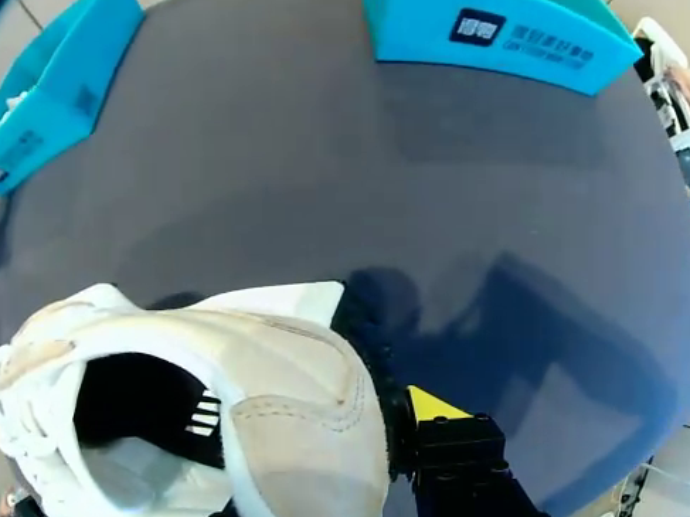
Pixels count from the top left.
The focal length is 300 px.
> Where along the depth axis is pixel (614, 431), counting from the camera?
Estimated at 23.2 cm.
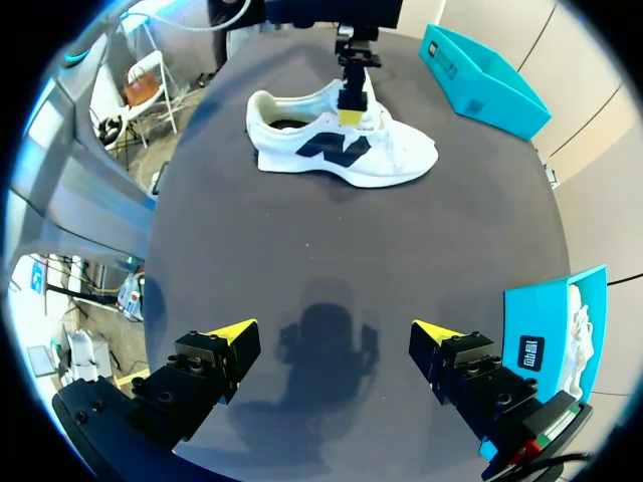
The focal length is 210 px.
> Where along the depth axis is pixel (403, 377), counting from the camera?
Estimated at 24.8 cm.
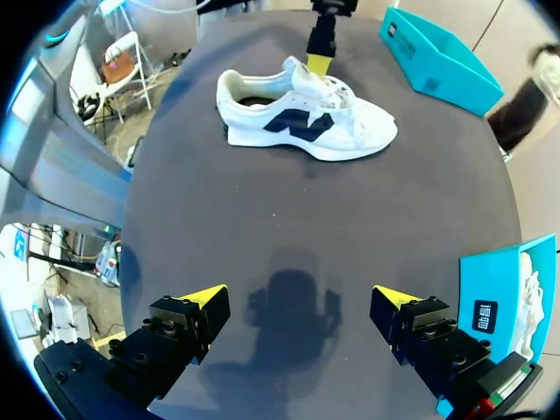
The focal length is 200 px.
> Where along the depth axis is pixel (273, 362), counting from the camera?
Estimated at 23.2 cm.
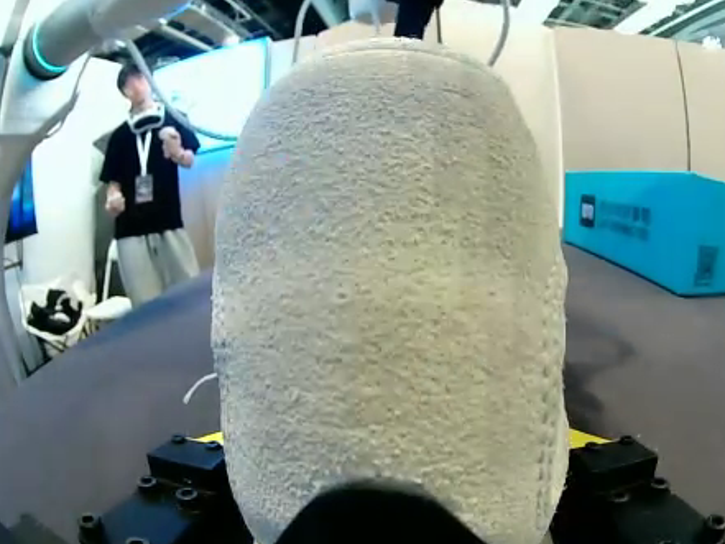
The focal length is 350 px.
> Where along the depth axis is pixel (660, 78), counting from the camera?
Estimated at 114.1 cm.
